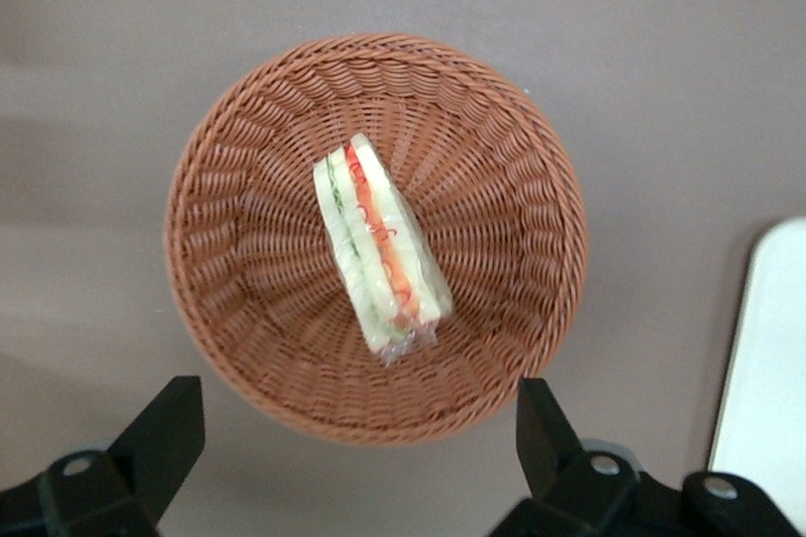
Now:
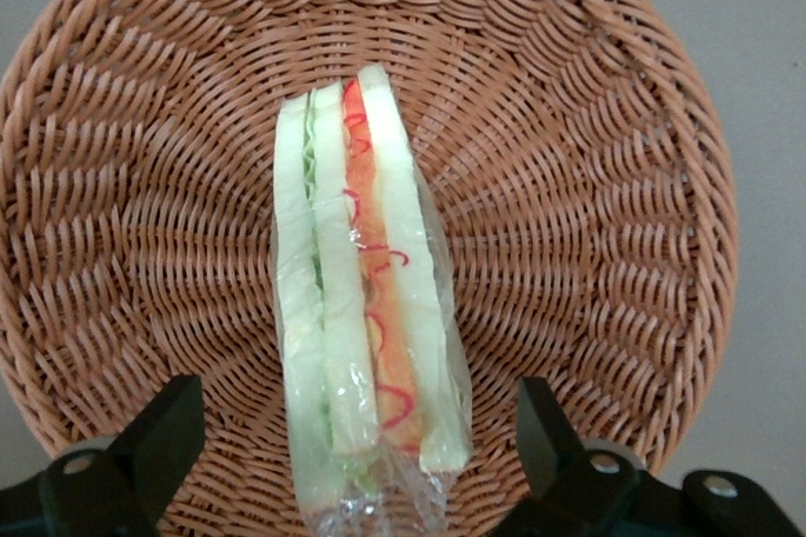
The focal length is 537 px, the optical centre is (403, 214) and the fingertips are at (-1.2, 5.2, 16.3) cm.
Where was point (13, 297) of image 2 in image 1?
[197, 305]
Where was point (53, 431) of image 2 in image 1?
[236, 376]
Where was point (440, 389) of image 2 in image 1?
[421, 285]
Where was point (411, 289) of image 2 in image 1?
[400, 244]
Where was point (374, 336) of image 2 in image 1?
[388, 270]
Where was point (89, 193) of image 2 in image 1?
[218, 242]
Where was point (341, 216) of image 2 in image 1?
[359, 219]
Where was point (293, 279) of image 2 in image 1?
[343, 254]
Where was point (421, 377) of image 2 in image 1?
[411, 282]
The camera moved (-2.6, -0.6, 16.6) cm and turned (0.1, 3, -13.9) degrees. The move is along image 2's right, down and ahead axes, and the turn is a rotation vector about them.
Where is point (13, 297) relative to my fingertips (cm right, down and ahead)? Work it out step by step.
Match in image 1: (197, 305)
Lens distortion: small
With the camera's turn undone = (197, 305) rotated by (-0.1, -3, 13.9) degrees = (148, 251)
Parallax in x = 148 - 13 = 135 px
Pixels from centre = 148 - 403 = -255 px
Depth = (focal length · move right - pixels from centre · move ahead) / parallax = (537 · (-2.6) - (-255) · 16.6) / 135 = (-1396.2 - (-4233)) / 135 = 2836.8 / 135 = 21.0 cm
Right of the camera ≈ -15.4 cm
Down from the camera ≈ 3.3 cm
Offset = (right, down, depth) - fingertips = (-15.4, 3.3, 21.0) - (-1.2, 5.2, 16.3) = (-14.2, -1.9, 4.7) cm
Would the fingertips close on that exact spot? no
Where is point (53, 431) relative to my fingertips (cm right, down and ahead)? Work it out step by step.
Match in image 1: (236, 376)
Lens distortion: small
With the camera's turn undone = (236, 376) rotated by (-0.1, -3, 13.9) degrees = (170, 331)
Parallax in x = 170 - 53 = 117 px
Pixels from centre = 170 - 403 = -233 px
Depth = (focal length · move right - pixels from centre · move ahead) / parallax = (537 · (-2.6) - (-233) · 16.6) / 117 = (-1396.2 - (-3867.8)) / 117 = 2471.6 / 117 = 21.1 cm
Right of the camera ≈ -13.9 cm
Down from the camera ≈ 8.6 cm
Offset = (right, down, depth) - fingertips = (-13.9, 8.6, 21.1) - (-1.2, 5.2, 16.3) = (-12.7, 3.4, 4.8) cm
Would the fingertips close on that exact spot? no
